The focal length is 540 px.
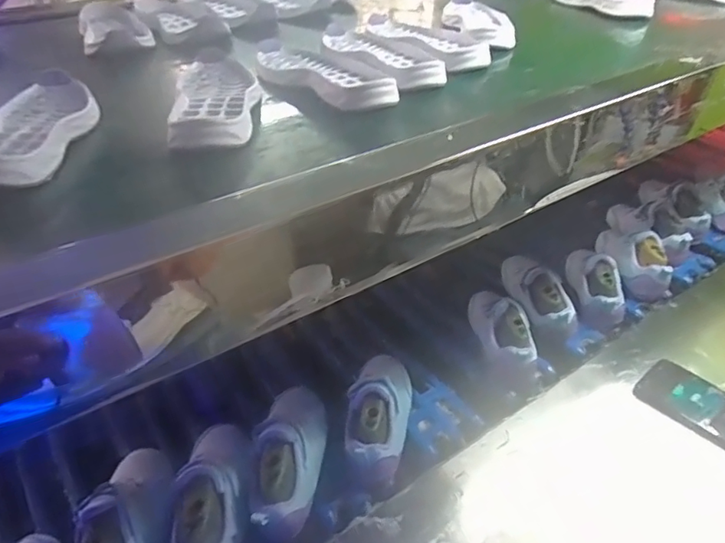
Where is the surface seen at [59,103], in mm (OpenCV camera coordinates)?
(-269, -149, 484)

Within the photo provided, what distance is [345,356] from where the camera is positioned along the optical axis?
76.3 cm

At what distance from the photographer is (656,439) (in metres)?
0.617

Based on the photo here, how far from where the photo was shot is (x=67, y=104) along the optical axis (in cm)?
48.5

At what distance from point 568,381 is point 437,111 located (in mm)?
363

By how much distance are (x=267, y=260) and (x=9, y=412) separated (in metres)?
0.556

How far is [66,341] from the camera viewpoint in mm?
422

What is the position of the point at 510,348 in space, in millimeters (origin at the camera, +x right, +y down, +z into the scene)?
(182, 95, 656)

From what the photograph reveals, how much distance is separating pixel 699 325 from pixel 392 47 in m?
0.591

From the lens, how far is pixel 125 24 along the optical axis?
0.669 metres

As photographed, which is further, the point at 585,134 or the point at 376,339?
the point at 585,134

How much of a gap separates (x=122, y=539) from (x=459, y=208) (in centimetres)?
85.6

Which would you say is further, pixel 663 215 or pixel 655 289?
pixel 663 215

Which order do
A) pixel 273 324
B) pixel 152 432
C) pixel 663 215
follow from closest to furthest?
pixel 152 432
pixel 273 324
pixel 663 215

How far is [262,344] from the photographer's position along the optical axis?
2.426ft

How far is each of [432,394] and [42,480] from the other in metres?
0.466

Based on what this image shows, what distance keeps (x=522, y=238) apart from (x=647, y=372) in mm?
447

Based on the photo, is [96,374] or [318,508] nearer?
[96,374]

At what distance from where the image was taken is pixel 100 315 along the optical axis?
44.0 cm

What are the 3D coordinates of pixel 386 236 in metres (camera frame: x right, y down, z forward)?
(0.053, -0.076, 1.170)

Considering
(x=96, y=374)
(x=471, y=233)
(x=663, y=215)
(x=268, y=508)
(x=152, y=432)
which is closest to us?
(x=96, y=374)

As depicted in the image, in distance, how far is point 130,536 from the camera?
0.488m

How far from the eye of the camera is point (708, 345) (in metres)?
0.761
